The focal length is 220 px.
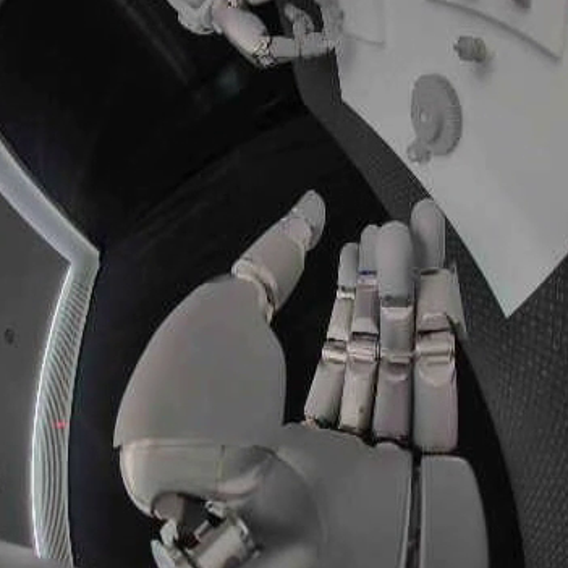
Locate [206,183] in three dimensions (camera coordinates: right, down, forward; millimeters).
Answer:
(-486, -504, 1279)

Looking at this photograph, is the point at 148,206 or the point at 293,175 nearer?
the point at 293,175

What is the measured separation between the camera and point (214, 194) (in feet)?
3.91

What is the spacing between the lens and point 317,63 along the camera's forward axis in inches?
16.37

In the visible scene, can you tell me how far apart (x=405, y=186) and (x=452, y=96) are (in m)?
0.17

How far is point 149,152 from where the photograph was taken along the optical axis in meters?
1.13

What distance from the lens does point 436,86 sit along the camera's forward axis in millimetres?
131

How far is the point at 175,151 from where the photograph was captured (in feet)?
3.93

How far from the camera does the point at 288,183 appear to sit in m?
1.04

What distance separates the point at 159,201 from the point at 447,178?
166.4 centimetres

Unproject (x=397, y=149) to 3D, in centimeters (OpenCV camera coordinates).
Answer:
(15.9, -15.6, 26.7)

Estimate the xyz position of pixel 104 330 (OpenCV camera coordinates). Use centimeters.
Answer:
(-110.4, 21.3, 107.3)

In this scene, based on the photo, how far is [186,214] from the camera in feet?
3.95

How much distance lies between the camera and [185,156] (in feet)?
4.09

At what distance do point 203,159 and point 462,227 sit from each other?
4.834ft

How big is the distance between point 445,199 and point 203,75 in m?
1.26

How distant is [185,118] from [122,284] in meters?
0.89

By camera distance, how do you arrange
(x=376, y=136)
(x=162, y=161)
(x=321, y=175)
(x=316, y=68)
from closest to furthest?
(x=376, y=136) → (x=316, y=68) → (x=321, y=175) → (x=162, y=161)

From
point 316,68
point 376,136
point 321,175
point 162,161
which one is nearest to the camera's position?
point 376,136

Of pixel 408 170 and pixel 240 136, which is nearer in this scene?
pixel 408 170

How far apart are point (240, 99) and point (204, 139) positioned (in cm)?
29.8

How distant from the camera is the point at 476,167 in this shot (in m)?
0.13
